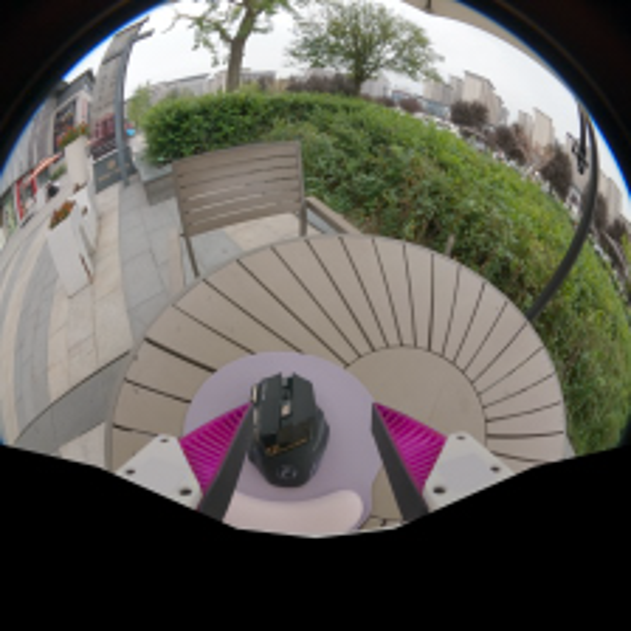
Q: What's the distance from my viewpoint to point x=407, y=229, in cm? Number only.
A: 167.6
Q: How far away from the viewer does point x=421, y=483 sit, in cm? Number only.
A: 7.1
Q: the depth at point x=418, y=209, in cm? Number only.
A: 157.6
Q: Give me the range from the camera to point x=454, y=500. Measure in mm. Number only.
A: 53
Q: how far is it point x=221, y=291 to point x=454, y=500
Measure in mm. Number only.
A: 400
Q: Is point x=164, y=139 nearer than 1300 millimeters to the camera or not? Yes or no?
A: no
